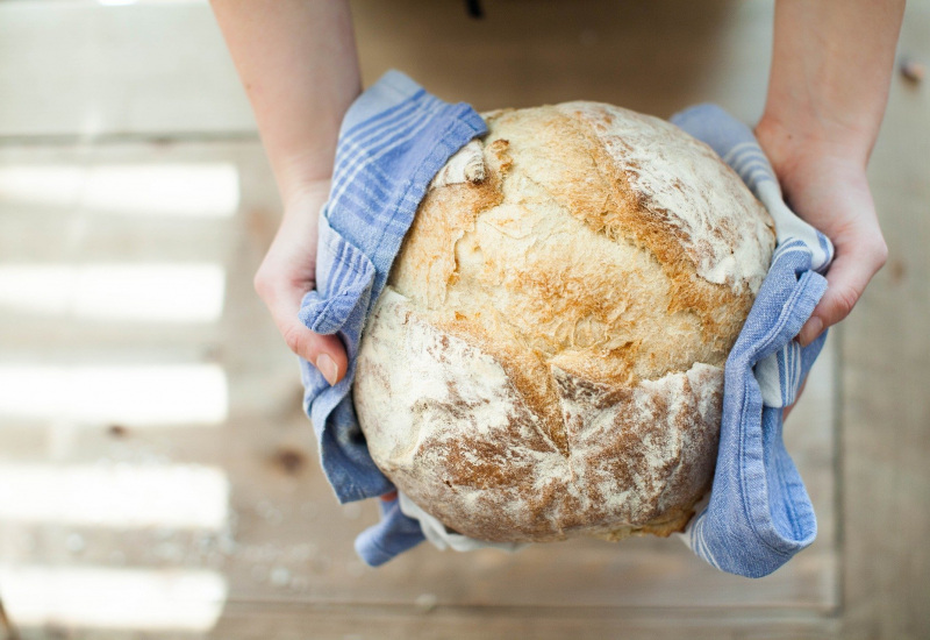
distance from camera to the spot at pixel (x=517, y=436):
43 centimetres.
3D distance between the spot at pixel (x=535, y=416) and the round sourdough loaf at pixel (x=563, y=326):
5 centimetres.
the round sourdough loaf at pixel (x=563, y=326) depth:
43 centimetres.
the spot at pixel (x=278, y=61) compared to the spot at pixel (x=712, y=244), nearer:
The spot at pixel (x=712, y=244).
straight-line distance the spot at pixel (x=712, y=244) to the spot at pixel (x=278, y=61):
28 centimetres.
